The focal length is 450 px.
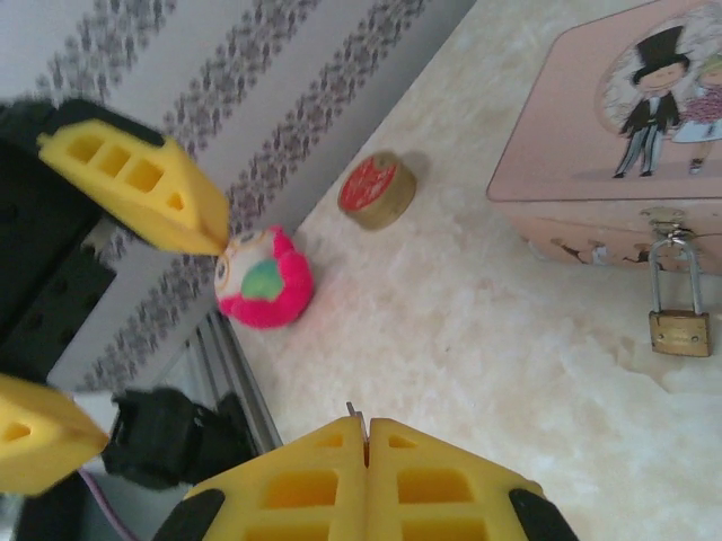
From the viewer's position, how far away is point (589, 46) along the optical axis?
340 mm

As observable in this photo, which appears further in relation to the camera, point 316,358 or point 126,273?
point 126,273

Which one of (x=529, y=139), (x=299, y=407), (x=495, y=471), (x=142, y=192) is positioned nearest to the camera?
(x=495, y=471)

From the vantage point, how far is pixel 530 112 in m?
0.349

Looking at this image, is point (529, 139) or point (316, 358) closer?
point (529, 139)

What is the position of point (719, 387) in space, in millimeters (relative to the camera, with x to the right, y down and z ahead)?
(208, 65, 255)

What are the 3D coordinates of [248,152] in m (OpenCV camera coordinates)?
(-0.175, -0.191, 0.691)

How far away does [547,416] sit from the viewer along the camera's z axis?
0.310 metres

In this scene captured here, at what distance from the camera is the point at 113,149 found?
14.4 centimetres

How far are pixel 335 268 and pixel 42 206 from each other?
0.426 metres

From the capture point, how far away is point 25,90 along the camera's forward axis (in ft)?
1.771

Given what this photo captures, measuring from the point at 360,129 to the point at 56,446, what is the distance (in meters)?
0.711

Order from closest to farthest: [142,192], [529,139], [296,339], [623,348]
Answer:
1. [142,192]
2. [623,348]
3. [529,139]
4. [296,339]

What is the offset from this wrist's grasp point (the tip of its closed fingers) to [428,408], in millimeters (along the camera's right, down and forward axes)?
(57, 79, 286)

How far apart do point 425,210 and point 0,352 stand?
0.423 m

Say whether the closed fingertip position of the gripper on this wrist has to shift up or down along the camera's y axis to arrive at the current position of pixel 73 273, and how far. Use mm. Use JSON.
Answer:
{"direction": "up", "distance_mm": 36}

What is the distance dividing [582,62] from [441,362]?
0.874 ft

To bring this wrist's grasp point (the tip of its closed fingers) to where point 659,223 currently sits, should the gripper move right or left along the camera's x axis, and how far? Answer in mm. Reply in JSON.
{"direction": "right", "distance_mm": 171}

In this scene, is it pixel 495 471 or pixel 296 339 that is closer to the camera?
pixel 495 471

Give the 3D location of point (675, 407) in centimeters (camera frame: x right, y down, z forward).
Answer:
(18.9, 7.9, 26.4)

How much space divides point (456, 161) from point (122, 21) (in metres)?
0.456

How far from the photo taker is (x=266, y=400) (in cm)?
53.5

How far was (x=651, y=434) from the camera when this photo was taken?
265 millimetres

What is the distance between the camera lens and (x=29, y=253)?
0.530 ft

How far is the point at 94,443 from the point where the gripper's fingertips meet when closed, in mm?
78

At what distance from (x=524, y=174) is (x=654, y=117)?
0.276ft

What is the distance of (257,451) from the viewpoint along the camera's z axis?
1.626 ft
